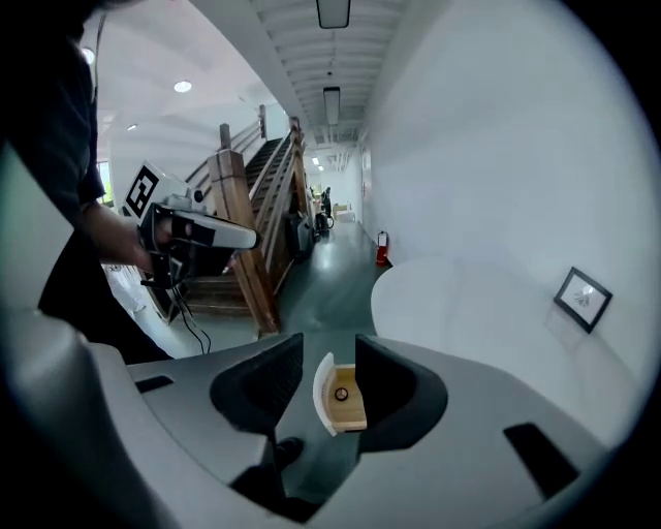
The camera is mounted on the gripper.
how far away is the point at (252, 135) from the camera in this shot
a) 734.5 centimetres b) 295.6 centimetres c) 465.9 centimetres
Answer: b)
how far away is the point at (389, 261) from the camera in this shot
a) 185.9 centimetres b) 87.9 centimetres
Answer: a)
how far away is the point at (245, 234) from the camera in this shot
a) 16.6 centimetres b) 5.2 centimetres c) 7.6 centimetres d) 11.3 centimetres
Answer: a)
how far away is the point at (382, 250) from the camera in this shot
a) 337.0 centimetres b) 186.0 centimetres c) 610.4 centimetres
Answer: b)
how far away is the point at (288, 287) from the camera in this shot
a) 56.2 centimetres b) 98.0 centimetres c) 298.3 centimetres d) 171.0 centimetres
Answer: d)
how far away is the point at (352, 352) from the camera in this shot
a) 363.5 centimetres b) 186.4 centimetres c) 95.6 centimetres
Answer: c)
